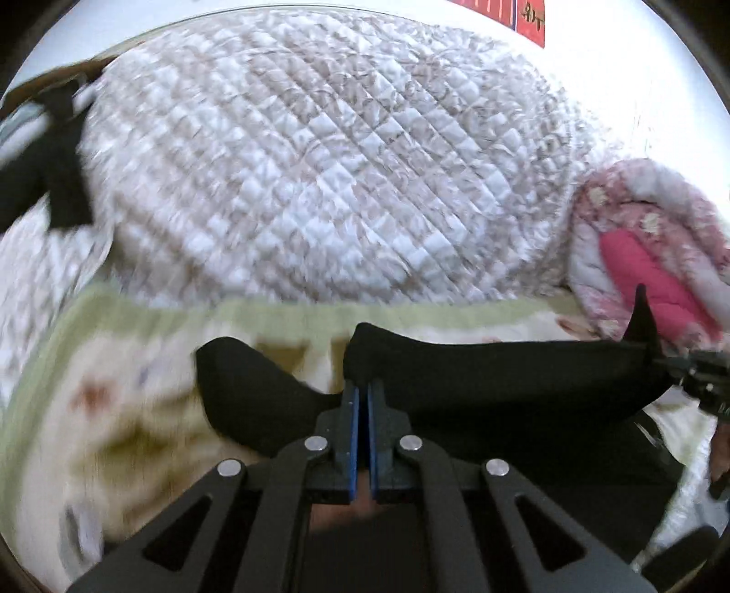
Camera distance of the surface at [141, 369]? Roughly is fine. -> I'd say 0.22m.
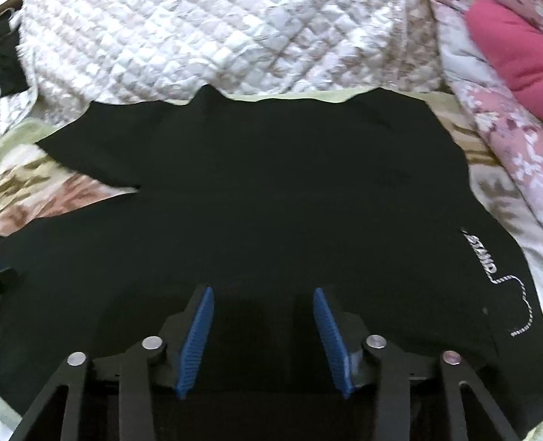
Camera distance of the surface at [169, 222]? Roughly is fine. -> I'd say 0.18m.
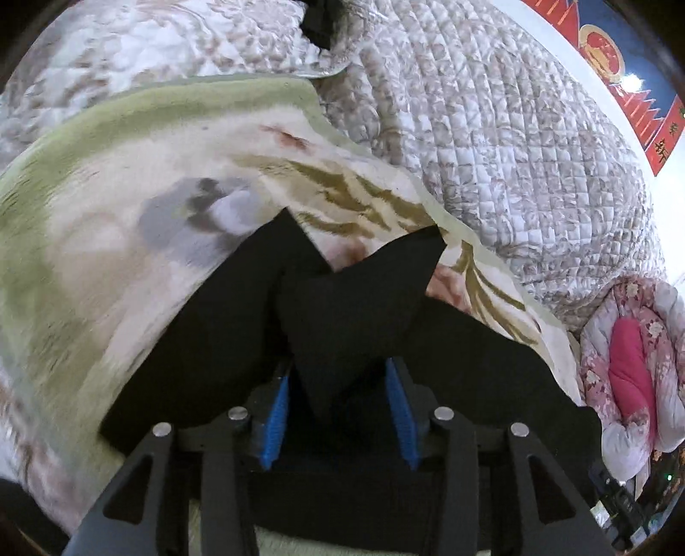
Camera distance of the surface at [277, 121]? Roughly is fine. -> I'd say 0.25m.
